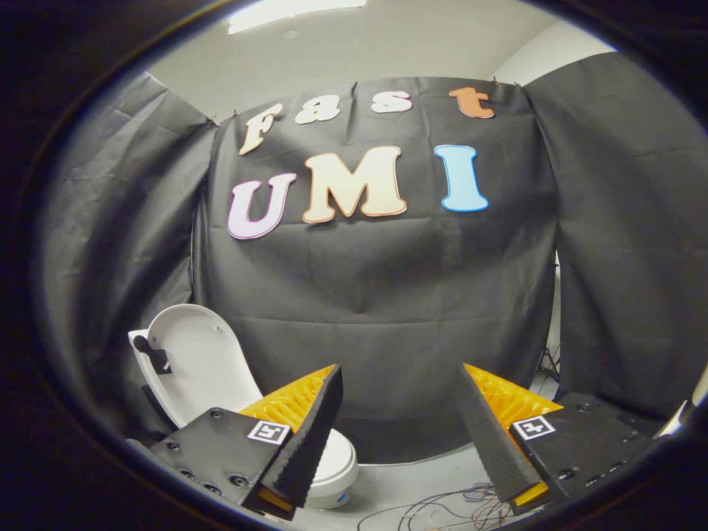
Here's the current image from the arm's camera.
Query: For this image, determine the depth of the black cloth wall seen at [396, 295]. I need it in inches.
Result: 30.7 inches
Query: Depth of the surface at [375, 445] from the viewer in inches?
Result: 32.0 inches
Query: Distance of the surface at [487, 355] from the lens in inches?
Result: 28.6 inches
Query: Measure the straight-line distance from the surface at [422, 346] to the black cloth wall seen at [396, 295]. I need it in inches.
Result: 9.1 inches
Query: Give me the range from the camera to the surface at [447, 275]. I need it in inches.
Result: 29.7 inches
